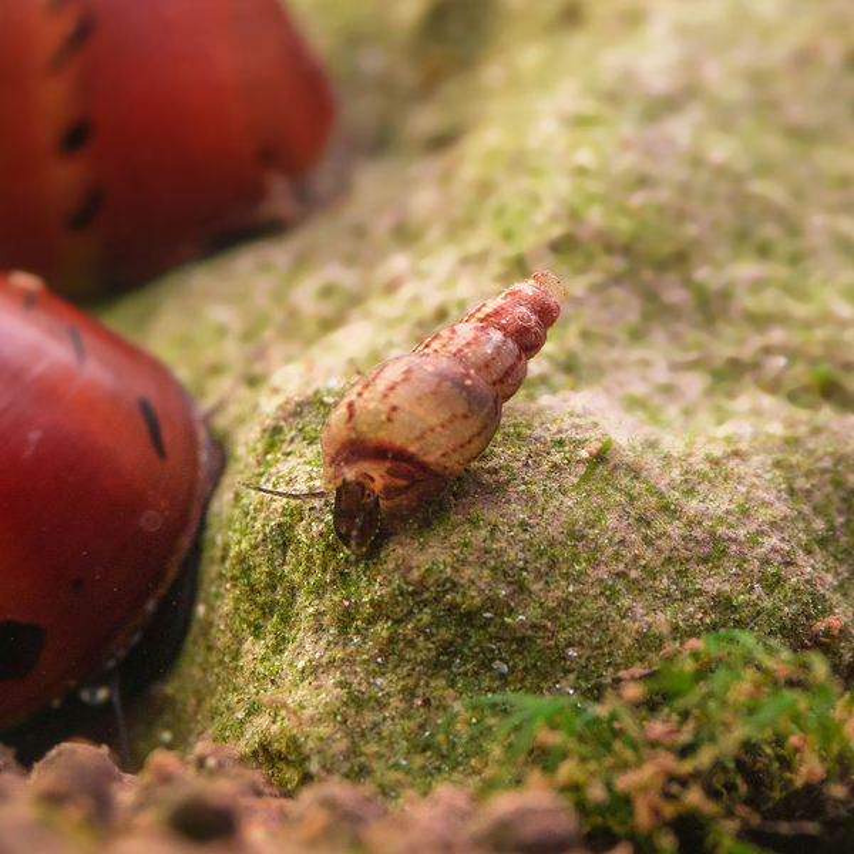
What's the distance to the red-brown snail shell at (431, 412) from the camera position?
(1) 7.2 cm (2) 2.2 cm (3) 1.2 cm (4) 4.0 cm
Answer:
(4) 4.0 cm
